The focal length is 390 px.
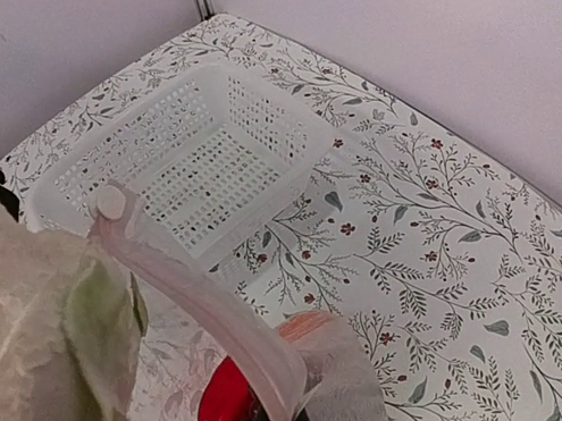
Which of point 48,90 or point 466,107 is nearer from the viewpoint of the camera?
point 466,107

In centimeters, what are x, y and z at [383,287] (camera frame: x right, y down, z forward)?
(11.6, 8.7, 42.2)

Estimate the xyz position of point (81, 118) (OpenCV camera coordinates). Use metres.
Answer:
(-0.396, -0.184, 0.684)

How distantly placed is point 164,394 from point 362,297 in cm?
24.5

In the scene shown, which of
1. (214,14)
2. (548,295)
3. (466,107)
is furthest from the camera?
(214,14)

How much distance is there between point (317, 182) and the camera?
1.688ft

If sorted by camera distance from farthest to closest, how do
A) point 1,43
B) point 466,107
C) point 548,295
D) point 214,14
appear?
point 214,14
point 1,43
point 466,107
point 548,295

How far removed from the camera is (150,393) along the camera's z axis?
379mm

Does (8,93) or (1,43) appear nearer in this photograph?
(1,43)

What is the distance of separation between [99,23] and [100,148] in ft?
1.35

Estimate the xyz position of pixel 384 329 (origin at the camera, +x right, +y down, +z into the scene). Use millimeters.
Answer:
(112, 128, 395)

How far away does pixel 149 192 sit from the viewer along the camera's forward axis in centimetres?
54.6

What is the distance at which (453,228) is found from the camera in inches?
17.62

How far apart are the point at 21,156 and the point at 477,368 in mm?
846

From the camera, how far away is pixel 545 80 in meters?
0.37

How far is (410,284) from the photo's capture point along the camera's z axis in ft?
1.37

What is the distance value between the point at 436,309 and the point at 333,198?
0.19 m

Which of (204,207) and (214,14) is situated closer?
(204,207)

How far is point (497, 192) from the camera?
18.35 inches

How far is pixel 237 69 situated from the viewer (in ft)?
1.69

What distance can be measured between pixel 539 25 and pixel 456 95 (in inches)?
7.11

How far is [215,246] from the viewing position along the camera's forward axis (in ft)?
1.49

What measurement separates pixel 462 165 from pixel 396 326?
250 millimetres
